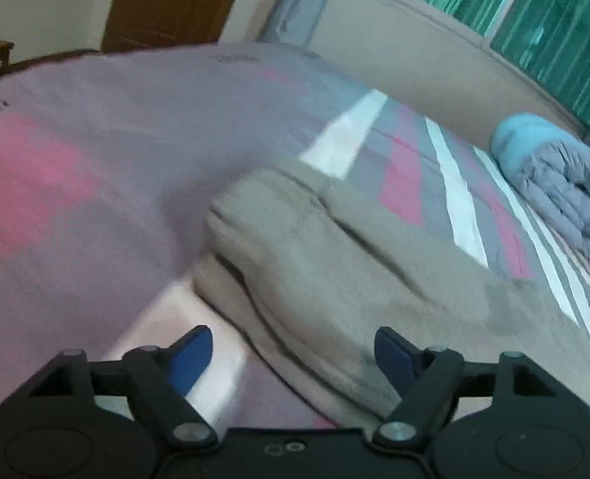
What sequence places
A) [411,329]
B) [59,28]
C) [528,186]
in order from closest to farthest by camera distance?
1. [411,329]
2. [528,186]
3. [59,28]

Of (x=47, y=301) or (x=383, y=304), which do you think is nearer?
(x=47, y=301)

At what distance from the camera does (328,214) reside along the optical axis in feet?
0.712

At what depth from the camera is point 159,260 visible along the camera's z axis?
180 mm

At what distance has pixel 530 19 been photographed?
2071 millimetres

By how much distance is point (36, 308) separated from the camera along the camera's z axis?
0.408 feet

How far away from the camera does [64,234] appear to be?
162mm

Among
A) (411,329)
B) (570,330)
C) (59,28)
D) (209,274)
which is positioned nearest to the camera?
(209,274)

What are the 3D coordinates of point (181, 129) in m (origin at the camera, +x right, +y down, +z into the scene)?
(-0.106, -0.104, 0.304)

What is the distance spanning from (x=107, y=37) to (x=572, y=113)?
2.689 meters

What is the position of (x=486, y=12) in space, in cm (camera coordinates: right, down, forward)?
(161.0, -193.5, 216.4)

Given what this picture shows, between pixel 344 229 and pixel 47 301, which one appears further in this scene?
pixel 344 229

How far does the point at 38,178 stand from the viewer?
0.181 metres

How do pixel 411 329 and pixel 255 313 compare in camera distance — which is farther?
pixel 411 329

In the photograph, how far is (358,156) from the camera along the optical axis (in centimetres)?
45.0

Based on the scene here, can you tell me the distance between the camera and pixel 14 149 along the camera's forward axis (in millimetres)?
186

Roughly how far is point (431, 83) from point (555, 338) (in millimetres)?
1486

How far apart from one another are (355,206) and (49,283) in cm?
19.6

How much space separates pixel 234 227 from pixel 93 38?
7.441 ft

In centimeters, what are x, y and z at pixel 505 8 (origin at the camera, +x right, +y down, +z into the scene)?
(102.2, -113.7, 119.2)

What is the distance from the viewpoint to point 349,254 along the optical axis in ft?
0.679

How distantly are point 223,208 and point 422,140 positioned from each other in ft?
2.177

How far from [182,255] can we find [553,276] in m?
0.545
